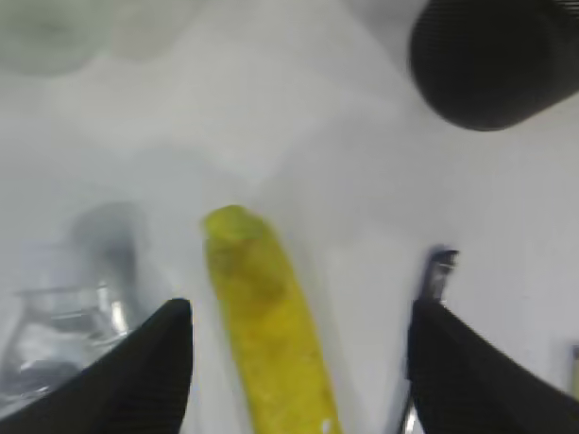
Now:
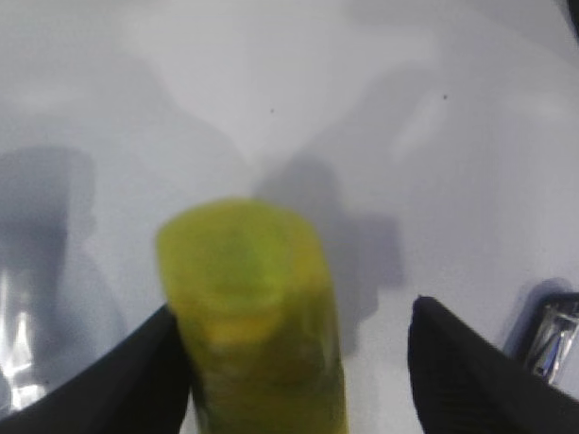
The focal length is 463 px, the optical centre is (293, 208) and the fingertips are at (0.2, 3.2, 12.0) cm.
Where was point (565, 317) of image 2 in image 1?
[445, 265]
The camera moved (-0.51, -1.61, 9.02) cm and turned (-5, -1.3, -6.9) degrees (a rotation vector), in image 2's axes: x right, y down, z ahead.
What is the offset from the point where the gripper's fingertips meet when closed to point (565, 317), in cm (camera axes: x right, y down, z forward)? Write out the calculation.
Same point in image 1: (445, 265)
Lens distortion: small
Without the rotation = (445, 265) rotated by (5, 1.3, 6.9) degrees = (450, 243)
Shift in x = 450 − 565 = -115 px
Pixels from centre = 450 − 293 = 157 px
Depth = (focal length × move right − pixels from centre × move ahead) / shift = (463 × (-0.51) − 157 × 9.02) / (-115) = (-236.13 − 1416.14) / (-115) = -1652.27 / (-115) = 14.4 cm
Right of the camera = (x − centre x) × depth / focal length = (565 − 293) × 14.4 / 463 = 8.5 cm
Down from the camera = (y − centre y) × depth / focal length = (317 − 208) × 14.4 / 463 = 3.4 cm
Offset = (right, down, depth) − fingertips = (8.5, 3.4, 14.4) − (0.2, 3.2, 12.0) = (8.3, 0.2, 2.4) cm
Between the fingers? no
